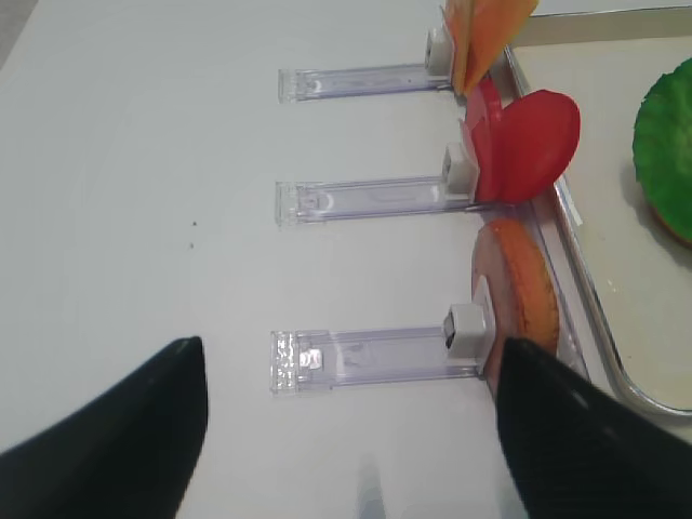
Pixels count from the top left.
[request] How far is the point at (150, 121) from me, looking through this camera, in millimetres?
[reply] It's 447 millimetres away.
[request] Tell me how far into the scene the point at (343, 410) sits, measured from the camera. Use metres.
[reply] The point at (343, 410) sits about 0.281 metres away.
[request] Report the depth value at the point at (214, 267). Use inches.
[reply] 13.8 inches.
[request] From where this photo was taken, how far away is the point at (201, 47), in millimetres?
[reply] 507 millimetres or so.
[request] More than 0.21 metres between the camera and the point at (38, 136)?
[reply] Yes
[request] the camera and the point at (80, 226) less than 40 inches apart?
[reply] Yes
